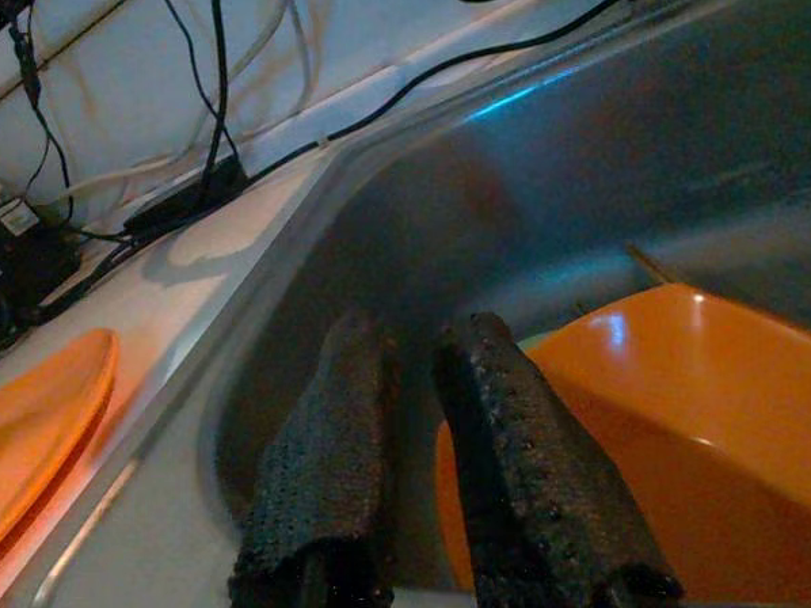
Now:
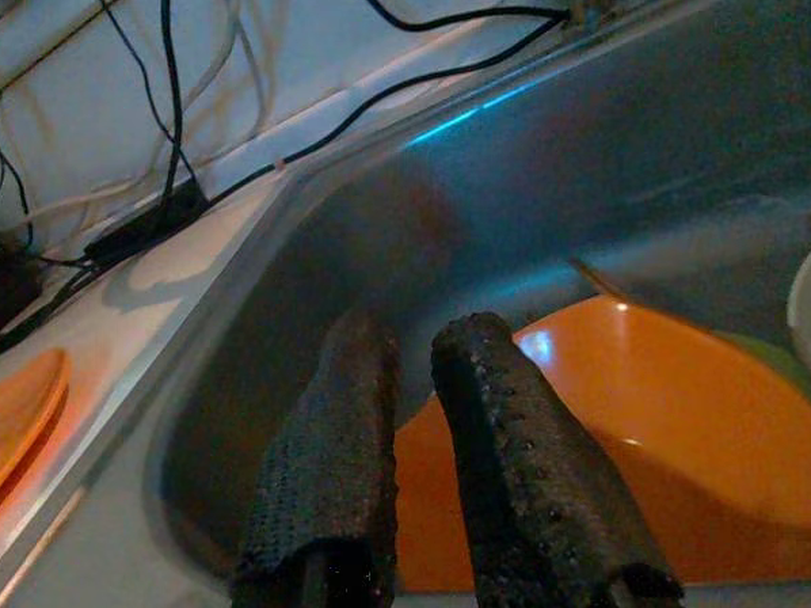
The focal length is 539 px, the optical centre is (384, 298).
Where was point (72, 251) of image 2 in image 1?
[111, 226]
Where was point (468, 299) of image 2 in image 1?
[516, 285]
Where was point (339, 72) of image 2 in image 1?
[389, 47]
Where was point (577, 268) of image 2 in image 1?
[635, 255]
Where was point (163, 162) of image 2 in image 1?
[205, 137]
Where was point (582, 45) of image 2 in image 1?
[652, 19]
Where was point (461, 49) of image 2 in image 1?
[520, 23]
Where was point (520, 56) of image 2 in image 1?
[582, 31]
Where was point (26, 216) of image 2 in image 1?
[67, 190]
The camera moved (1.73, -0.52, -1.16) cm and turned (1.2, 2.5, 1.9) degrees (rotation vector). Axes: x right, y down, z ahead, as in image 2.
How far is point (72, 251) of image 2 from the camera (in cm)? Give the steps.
Same point in image 1: (111, 226)
Lens distortion: small
Without the rotation = (111, 226) rotated by (-1.2, -2.5, -1.9) degrees = (79, 246)
Parallax in x = 79 - 72 = 7 px, too small to triangulate
Estimated depth ≈ 64.9 cm
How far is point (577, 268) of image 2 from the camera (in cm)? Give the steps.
Same point in image 1: (635, 255)
Lens distortion: small
Without the rotation = (635, 255) rotated by (-1.2, -2.5, -1.9) degrees = (605, 259)
Parallax in x = 605 - 577 = 28 px
Pixels from centre = 605 - 384 = 221 px
Depth = (focal length × move right - pixels from centre × move ahead) / parallax = (539 × 1.73 - 221 × (-1.16)) / 28 = (932.47 - (-256.36)) / 28 = 1188.83 / 28 = 42.5 cm
